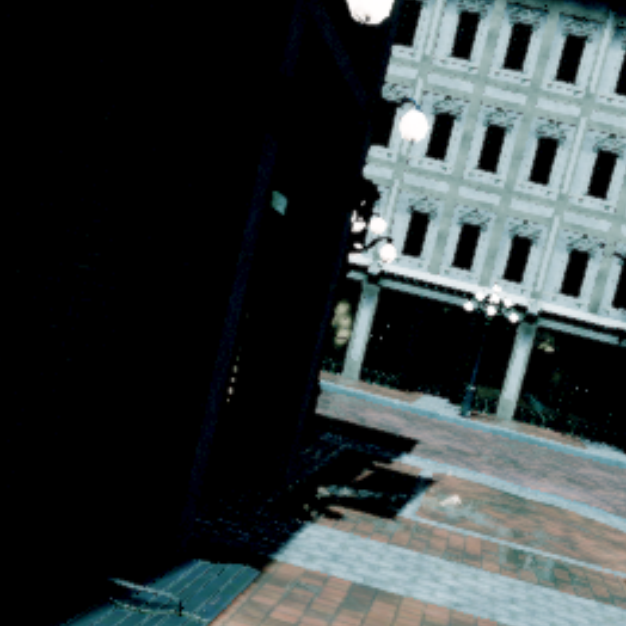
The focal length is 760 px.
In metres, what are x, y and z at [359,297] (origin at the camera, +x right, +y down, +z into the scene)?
(1.56, -0.37, 24.32)

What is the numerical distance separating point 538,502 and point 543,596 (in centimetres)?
515

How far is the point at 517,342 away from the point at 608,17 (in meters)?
9.74

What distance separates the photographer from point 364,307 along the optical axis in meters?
24.2

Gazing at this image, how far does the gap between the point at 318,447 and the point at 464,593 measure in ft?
17.2

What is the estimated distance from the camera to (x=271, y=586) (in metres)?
5.37

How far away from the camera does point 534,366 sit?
23.0 meters

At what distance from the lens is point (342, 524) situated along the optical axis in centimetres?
739

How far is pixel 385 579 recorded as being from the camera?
19.6 ft

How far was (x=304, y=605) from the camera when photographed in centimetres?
515

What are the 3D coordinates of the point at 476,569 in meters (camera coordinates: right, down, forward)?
(1.53, 2.40, 6.73)

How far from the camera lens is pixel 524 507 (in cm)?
1019

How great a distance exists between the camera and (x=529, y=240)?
2322 cm

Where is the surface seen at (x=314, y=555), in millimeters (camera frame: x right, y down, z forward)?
(19, 2037, 6202)

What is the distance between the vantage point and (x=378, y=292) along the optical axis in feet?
79.0

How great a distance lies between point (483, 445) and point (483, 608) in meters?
11.2
